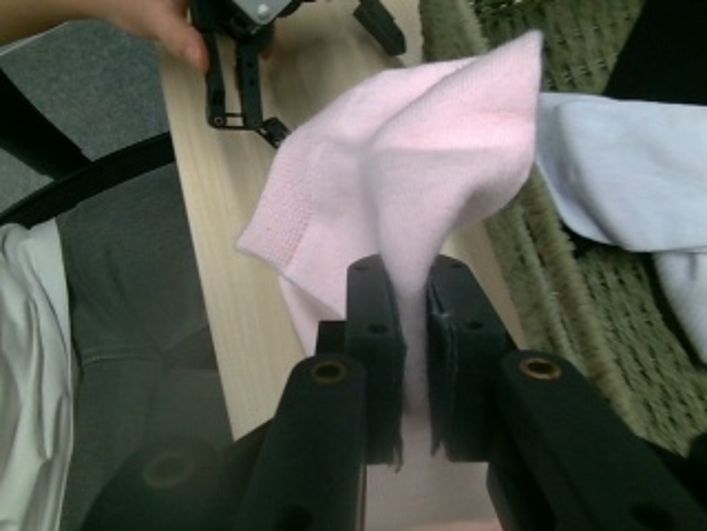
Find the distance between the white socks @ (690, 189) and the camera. 25 cm
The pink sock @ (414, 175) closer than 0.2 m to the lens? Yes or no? yes
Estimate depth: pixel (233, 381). 31 cm
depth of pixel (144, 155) 57 cm
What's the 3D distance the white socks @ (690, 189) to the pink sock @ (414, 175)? 22 cm
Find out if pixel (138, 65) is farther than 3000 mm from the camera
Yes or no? no
